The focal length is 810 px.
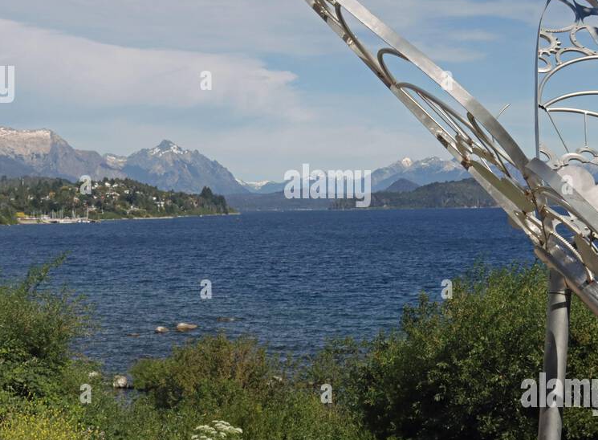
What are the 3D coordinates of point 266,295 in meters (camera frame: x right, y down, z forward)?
(-1.54, 3.66, 39.25)

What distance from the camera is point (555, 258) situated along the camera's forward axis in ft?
13.6

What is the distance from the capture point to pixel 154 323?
103ft

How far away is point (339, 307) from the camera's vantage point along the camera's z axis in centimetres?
3354

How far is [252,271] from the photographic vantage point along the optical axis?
53.8 meters

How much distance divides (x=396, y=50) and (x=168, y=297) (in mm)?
36915

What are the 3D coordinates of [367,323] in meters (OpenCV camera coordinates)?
(2.44, 3.69, 28.98)

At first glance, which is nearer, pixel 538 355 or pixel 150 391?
pixel 538 355

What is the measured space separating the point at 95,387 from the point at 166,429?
2104 millimetres

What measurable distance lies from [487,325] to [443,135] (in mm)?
6702

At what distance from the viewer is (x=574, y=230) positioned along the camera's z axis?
4.11m

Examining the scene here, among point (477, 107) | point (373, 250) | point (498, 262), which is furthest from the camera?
point (373, 250)

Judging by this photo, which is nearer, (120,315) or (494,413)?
(494,413)

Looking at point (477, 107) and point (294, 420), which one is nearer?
point (477, 107)

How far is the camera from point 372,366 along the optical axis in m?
13.7

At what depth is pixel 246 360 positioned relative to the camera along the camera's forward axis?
56.9 ft

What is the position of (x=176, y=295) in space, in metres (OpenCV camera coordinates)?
(-6.07, 3.76, 40.47)

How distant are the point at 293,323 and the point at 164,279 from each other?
21.0 metres

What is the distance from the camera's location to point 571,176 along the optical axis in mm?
4702

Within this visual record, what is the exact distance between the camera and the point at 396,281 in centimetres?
4318

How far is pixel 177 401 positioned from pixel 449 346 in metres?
7.87

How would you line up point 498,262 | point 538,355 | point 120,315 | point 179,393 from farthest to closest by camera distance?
point 498,262, point 120,315, point 179,393, point 538,355

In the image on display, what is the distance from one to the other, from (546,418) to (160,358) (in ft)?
67.7
